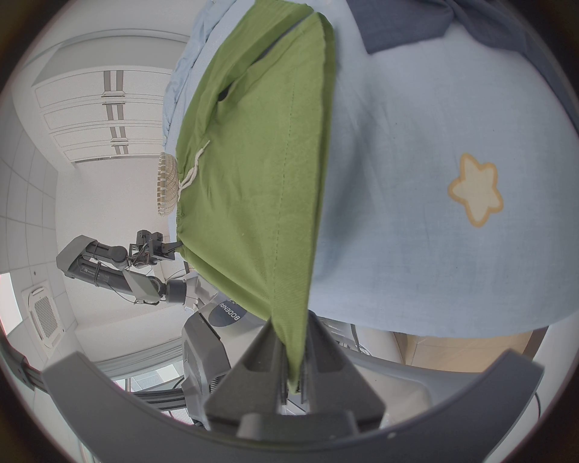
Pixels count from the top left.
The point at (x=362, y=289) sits 108 mm from the camera.
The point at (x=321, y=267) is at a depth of 134 mm.
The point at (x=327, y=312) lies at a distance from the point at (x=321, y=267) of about 49 mm.
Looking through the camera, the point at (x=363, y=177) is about 93 mm away.
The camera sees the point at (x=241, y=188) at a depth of 176 mm.
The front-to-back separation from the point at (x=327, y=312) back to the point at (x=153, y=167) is 1822 mm.
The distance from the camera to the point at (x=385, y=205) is 87 mm.
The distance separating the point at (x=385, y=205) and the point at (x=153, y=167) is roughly 3130 mm.
